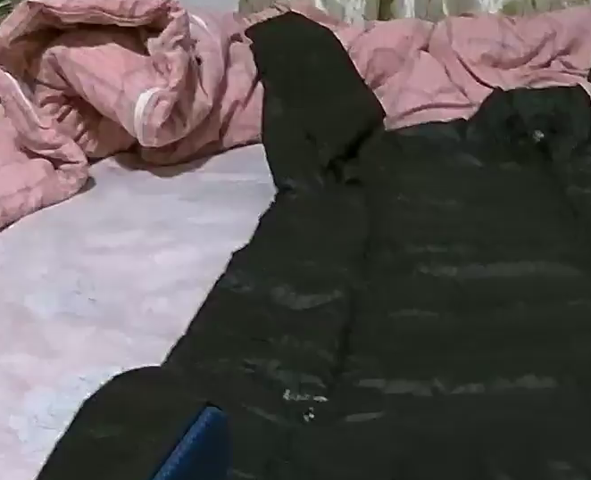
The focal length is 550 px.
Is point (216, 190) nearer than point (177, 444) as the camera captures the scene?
No

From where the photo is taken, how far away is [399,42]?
0.859 metres

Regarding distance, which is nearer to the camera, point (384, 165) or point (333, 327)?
point (333, 327)

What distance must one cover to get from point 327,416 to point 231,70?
0.694 m

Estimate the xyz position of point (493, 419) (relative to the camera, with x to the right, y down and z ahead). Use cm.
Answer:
(7.3, 6.9, 19.2)

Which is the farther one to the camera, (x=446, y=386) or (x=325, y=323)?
(x=325, y=323)

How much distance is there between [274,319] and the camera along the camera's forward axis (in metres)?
0.320

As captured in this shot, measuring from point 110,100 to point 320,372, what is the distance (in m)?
0.515

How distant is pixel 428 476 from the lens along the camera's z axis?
158 mm

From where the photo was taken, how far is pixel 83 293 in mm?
402

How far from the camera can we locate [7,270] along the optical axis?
1.460 feet

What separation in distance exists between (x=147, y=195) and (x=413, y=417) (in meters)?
0.485

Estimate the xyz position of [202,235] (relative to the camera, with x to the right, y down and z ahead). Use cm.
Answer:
(-8.6, -0.4, 49.7)

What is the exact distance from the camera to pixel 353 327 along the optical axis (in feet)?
1.028

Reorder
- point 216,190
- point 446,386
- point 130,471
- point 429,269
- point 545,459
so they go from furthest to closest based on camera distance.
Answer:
point 216,190
point 429,269
point 446,386
point 545,459
point 130,471

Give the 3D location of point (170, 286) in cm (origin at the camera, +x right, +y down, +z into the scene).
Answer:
(-9.5, 3.4, 40.4)

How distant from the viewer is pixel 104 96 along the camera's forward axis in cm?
65.6

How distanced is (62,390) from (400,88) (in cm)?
67.3

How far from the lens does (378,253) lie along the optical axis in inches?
15.72

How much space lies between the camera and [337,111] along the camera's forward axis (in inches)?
26.46

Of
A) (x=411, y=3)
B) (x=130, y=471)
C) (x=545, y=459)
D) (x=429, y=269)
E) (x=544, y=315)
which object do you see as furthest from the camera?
(x=411, y=3)

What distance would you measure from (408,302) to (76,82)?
0.557m

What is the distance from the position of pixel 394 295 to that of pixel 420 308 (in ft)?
0.080
